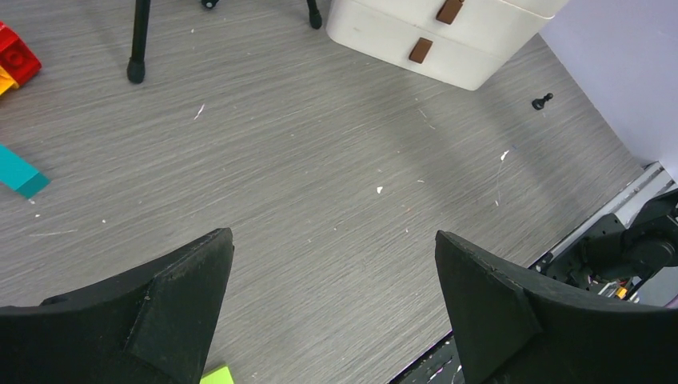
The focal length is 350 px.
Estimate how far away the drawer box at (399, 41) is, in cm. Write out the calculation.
Actual size ≈ 26.1 cm
Opposite edges: (329, 16), (490, 75)
Size in the image = √((490 - 329)² + (75 - 16)²) = 171 px
Depth = focal length · actual size / size in the image = 350 · 26.1 / 171 = 53.4 cm
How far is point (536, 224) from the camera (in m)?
0.51
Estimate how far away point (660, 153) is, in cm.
64.3
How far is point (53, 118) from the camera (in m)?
0.36
